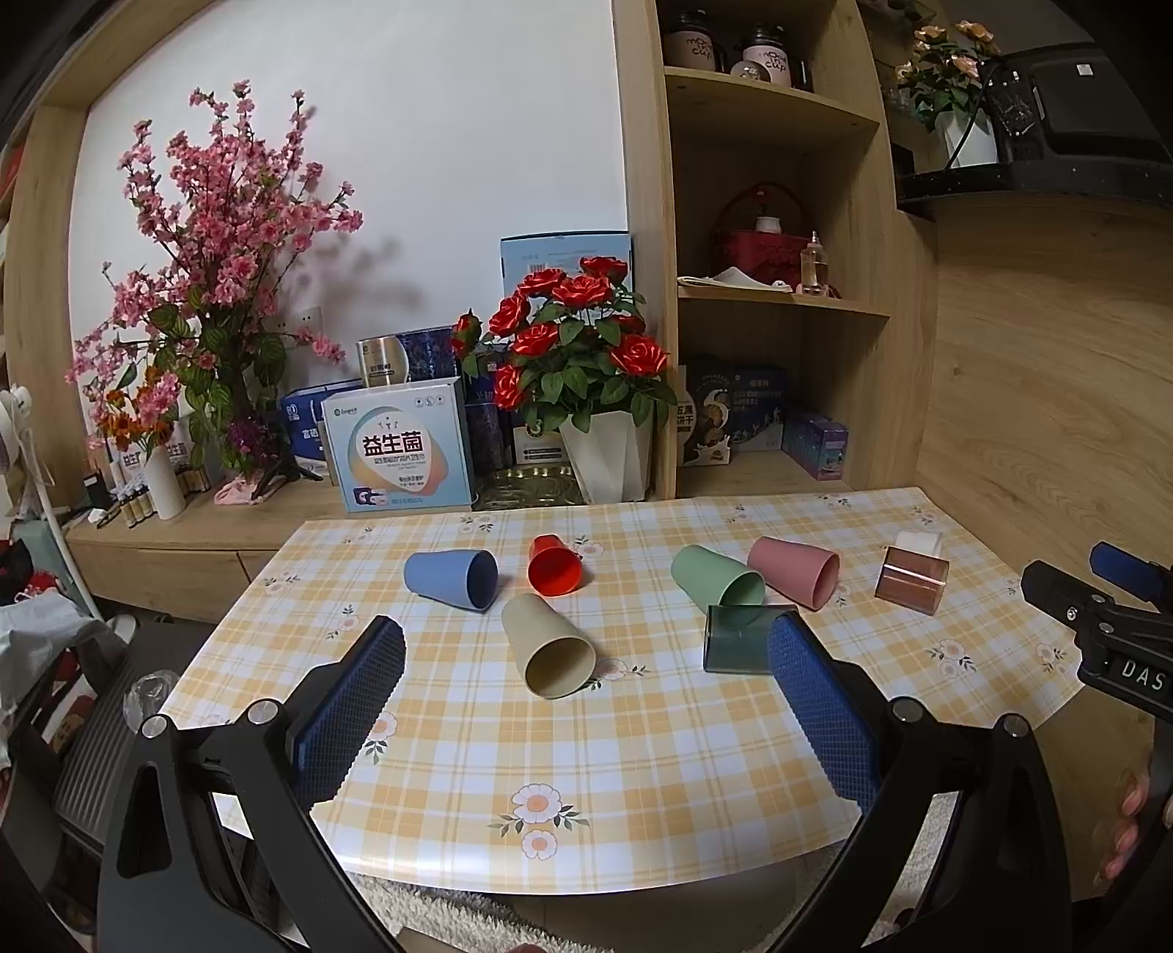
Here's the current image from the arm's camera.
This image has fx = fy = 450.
Prompt: Say which is more distant from the camera: the pink cup located at x=800, y=570 or the red cup located at x=556, y=567.
Response: The red cup.

Prompt: depth check: the green cup located at x=710, y=577 vs the pink blossom arrangement located at x=250, y=213, which is farther
Response: The pink blossom arrangement.

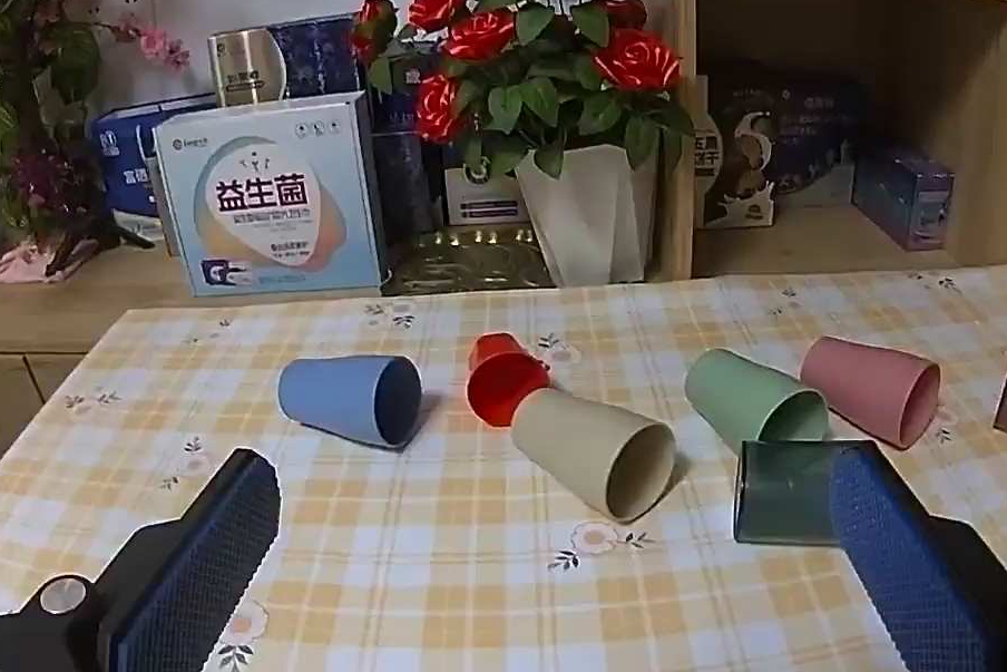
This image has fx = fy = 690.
Prompt: Say which is more distant from the camera: the pink cup located at x=886, y=390 or the red cup located at x=501, y=376.
Response: The red cup.

